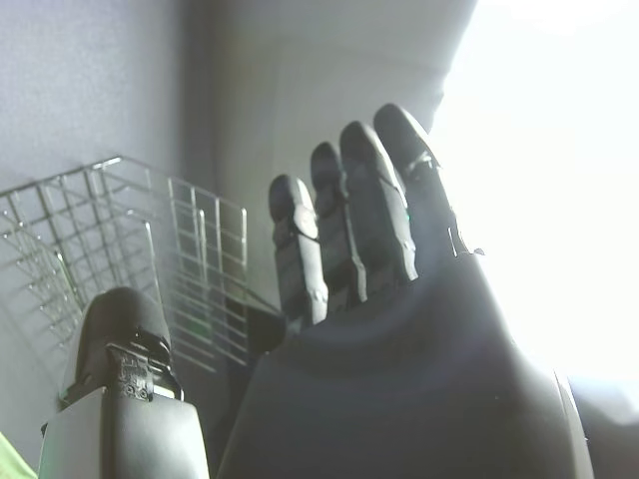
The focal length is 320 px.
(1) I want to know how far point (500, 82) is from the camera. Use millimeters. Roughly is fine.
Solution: Roughly 350 mm from the viewpoint.
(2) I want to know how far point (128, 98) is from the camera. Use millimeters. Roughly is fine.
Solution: Roughly 304 mm from the viewpoint.
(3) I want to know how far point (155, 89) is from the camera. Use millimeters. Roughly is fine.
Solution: Roughly 327 mm from the viewpoint.
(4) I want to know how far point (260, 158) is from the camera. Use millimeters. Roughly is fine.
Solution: Roughly 451 mm from the viewpoint.
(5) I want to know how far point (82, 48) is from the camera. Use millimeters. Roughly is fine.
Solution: Roughly 254 mm from the viewpoint.
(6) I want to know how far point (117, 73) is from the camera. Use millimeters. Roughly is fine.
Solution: Roughly 287 mm from the viewpoint.
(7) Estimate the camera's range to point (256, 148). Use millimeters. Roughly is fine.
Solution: 445 mm from the camera.
